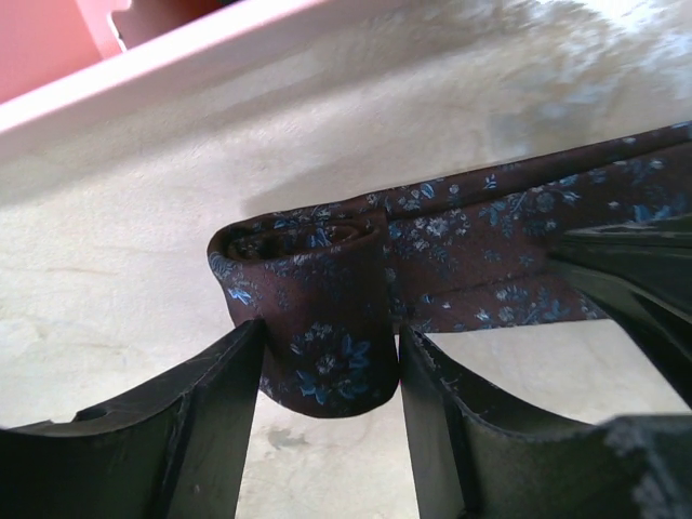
Find the depth of the spot at <413, 229>. [cm] Just the number.
Answer:
15.7
What's the depth to the short coil seen at <324, 314>? [cm] Just the number.
Answer:
12.6
I need to know if the spot at <660, 52> is closer than 30 centimetres to the camera. True or false?
Answer:
true
Work out how far the flat strip seen at <519, 249> is from the camera's viewpoint. [cm] Just the number.
Answer:
15.2
the depth at the spot at <414, 264>? [cm] Just the number.
Answer:
16.1
If you measured from the camera, how much farther would the spot at <598, 90> be than the spot at <128, 424>? [cm] Just the number.
Answer:
8.0
i need the depth for the spot at <191, 255>
[cm] Just the number.
Answer:
19.4
From the camera, how far is the spot at <60, 327>? [cm] Just the number.
Answer:
22.3
